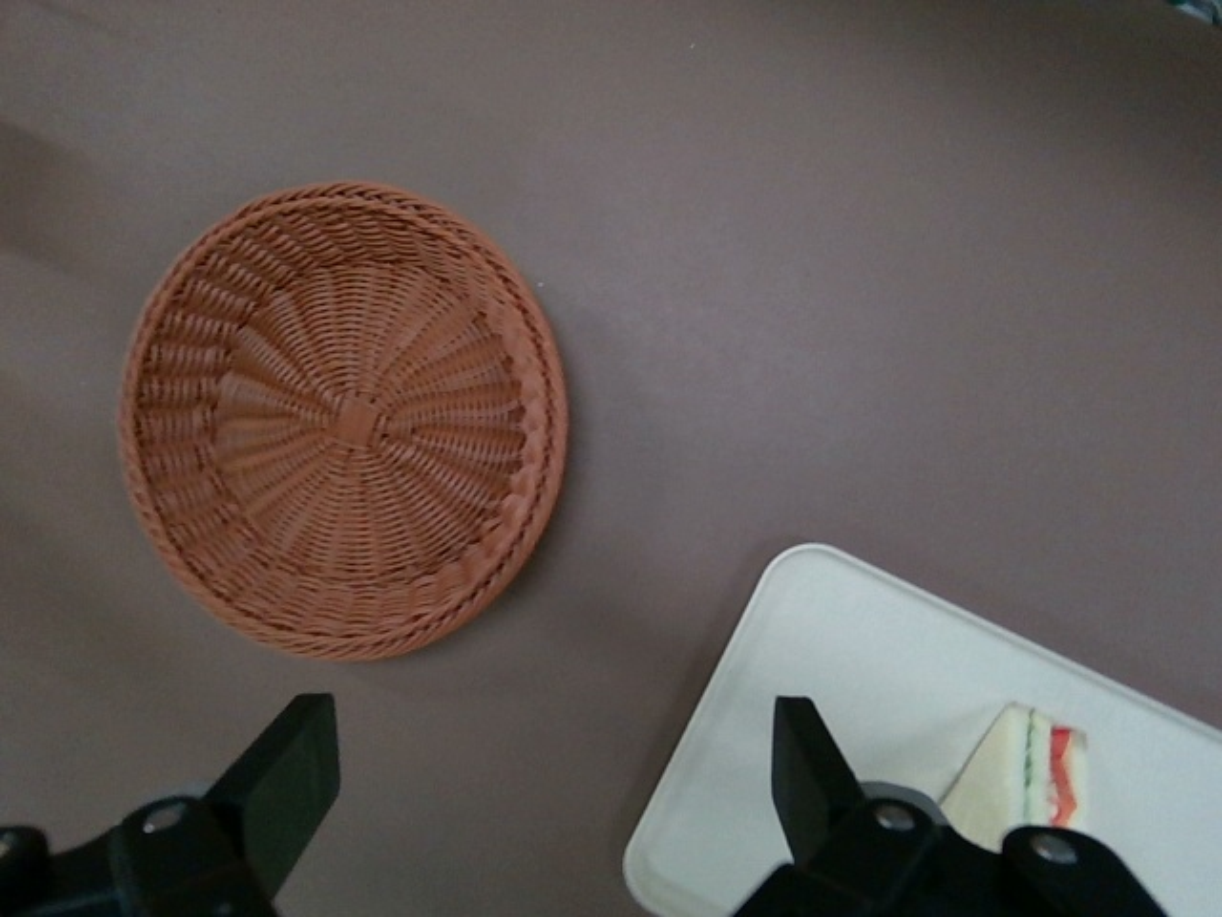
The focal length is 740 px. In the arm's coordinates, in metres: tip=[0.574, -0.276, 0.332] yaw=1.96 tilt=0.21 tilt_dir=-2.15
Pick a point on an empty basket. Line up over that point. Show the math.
Empty basket: pixel (346, 421)
Going straight down, the gripper lands at: (654, 550)
Gap right in the image ≈ -0.204 m
Gap up in the image ≈ 0.088 m
Image right, in the arm's axes = (cos(yaw), sin(yaw)) = (cos(1.96), sin(1.96)) = (-0.379, 0.925)
Image up, in the arm's axes = (-sin(yaw), cos(yaw)) = (-0.925, -0.379)
Move = gap right * image right + gap up * image up = -0.204 * (-0.379, 0.925) + 0.088 * (-0.925, -0.379) = (-0.004, -0.222) m
Goal = tip + move = (0.574, -0.276) + (-0.004, -0.222) = (0.570, -0.498) m
Distance to move = sqrt((-0.004)^2 + (-0.222)^2) = 0.222 m
Lined up already (within 0.02 m)? 0.222 >= 0.02, so no
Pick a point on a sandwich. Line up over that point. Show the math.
Sandwich: pixel (1022, 776)
Going straight down, the gripper lands at: (654, 550)
Gap right in the image ≈ 0.228 m
Gap up in the image ≈ -0.141 m
Image right, in the arm's axes = (cos(yaw), sin(yaw)) = (cos(1.96), sin(1.96)) = (-0.379, 0.925)
Image up, in the arm's axes = (-sin(yaw), cos(yaw)) = (-0.925, -0.379)
Move = gap right * image right + gap up * image up = 0.228 * (-0.379, 0.925) + (-0.141) * (-0.925, -0.379) = (0.044, 0.264) m
Goal = tip + move = (0.574, -0.276) + (0.044, 0.264) = (0.618, -0.012) m
Distance to move = sqrt(0.044^2 + 0.264^2) = 0.268 m
Lined up already (within 0.02 m)? 0.268 >= 0.02, so no
